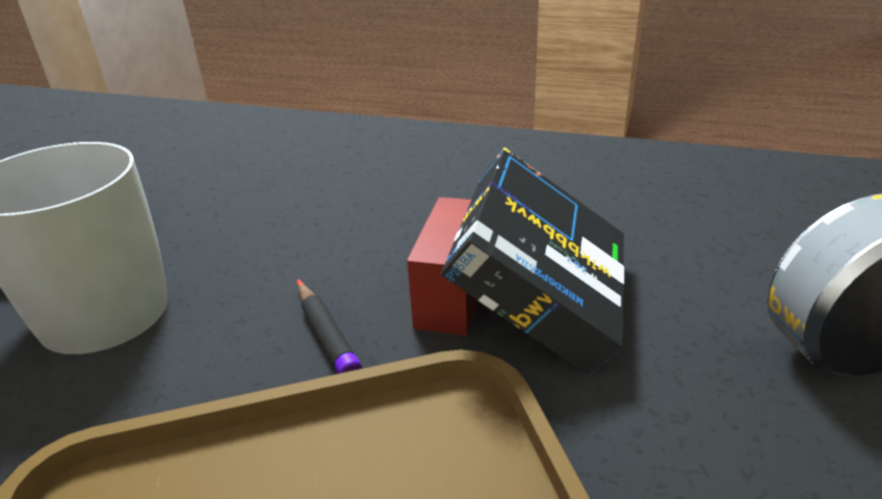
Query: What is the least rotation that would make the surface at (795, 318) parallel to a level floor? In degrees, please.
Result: 82
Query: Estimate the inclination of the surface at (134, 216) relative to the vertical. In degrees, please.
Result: 1
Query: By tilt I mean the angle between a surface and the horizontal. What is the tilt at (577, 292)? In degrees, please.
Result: 35
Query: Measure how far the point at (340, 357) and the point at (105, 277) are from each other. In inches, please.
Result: 5
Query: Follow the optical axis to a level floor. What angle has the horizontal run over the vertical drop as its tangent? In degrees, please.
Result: 57
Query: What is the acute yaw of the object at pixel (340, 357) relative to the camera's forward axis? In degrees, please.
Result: 26
